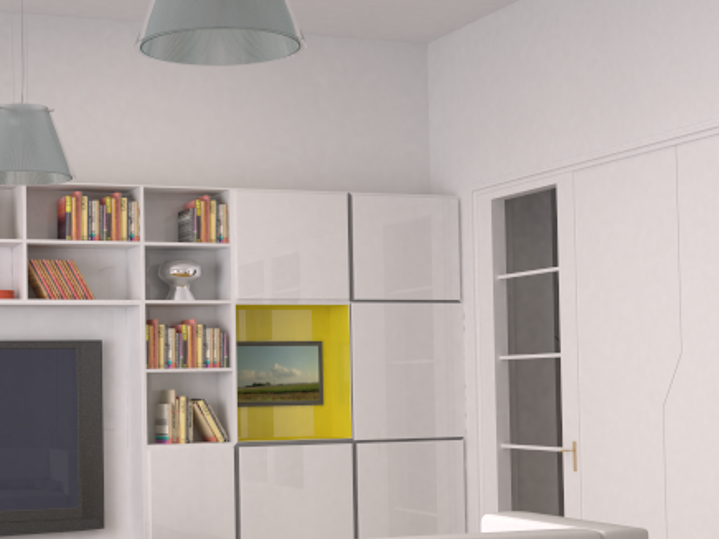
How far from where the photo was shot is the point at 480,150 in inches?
347

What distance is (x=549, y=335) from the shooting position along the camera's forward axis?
9.05m

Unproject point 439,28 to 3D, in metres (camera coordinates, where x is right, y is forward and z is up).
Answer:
(0.48, 9.07, 1.47)

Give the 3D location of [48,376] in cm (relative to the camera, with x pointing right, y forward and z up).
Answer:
(-174, 807, -60)

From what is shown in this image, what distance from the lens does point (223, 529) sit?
822 centimetres

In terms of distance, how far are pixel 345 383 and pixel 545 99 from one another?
2.01m

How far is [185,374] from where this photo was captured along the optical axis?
27.9 ft

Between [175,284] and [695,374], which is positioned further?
[175,284]

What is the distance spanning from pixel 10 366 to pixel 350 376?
199 centimetres

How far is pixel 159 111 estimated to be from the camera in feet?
28.4

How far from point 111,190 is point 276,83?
4.36ft

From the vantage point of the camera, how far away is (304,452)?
846 centimetres

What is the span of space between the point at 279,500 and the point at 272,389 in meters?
0.70

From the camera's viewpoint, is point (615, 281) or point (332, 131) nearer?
point (615, 281)

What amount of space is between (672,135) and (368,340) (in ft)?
7.79

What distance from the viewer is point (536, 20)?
27.2 ft

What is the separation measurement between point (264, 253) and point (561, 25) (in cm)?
207

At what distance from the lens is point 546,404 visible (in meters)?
9.00

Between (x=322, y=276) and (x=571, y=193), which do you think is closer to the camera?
(x=571, y=193)

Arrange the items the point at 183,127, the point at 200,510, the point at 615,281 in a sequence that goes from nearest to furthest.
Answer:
the point at 615,281
the point at 200,510
the point at 183,127

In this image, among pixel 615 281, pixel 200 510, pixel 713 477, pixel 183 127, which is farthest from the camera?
pixel 183 127

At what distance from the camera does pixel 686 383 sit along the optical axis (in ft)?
23.0

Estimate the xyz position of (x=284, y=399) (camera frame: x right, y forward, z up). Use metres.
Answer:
(-0.45, 8.75, -0.78)
